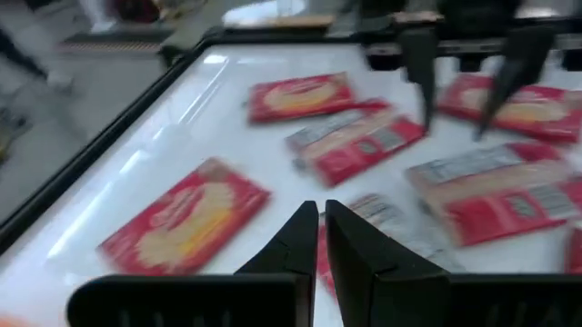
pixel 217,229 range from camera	12 inches
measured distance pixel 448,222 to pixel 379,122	6 inches
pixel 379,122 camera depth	15 inches
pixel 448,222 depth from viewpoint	11 inches
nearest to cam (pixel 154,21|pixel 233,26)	Pixel 233,26
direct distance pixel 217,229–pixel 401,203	8 inches
